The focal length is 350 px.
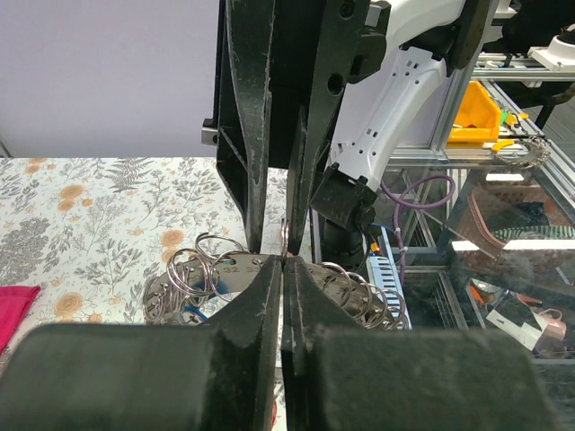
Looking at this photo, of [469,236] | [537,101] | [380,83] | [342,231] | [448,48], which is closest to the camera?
[448,48]

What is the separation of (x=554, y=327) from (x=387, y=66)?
54.2cm

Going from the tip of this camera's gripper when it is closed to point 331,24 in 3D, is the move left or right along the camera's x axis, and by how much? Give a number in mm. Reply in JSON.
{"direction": "right", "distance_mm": 22}

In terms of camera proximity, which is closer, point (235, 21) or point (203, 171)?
point (235, 21)

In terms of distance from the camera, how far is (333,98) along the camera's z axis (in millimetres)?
161

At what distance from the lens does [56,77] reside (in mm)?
709

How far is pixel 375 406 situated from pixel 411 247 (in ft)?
2.00

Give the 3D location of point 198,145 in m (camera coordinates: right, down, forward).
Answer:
(-0.214, -0.176, 0.817)

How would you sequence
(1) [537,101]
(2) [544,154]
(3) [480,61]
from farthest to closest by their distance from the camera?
(1) [537,101], (3) [480,61], (2) [544,154]

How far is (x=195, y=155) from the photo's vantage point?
32.88 inches

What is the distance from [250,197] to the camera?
152 mm

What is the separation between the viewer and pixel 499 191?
2.333 ft

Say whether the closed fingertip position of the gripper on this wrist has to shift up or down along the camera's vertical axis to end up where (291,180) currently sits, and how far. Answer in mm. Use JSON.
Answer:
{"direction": "up", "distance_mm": 37}

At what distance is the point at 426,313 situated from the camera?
508 millimetres

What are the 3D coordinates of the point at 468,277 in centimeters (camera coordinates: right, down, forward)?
(28.7, 9.1, 55.6)

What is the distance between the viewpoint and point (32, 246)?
0.59 metres

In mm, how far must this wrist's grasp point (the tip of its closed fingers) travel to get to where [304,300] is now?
56

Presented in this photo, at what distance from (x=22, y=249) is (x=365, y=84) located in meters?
0.72

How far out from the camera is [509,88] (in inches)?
46.38

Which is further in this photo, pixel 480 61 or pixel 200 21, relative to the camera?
pixel 480 61

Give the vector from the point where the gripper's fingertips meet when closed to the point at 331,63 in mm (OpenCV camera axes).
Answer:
(23, -90, 9)

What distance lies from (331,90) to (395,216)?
50.9 cm

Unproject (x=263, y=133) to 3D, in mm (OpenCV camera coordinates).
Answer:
(-11, -38, 154)

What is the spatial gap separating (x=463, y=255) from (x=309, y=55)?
0.53 meters

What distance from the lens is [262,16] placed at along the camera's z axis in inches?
5.86

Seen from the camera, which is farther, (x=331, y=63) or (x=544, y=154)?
(x=544, y=154)

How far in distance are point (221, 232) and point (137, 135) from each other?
1.185 feet
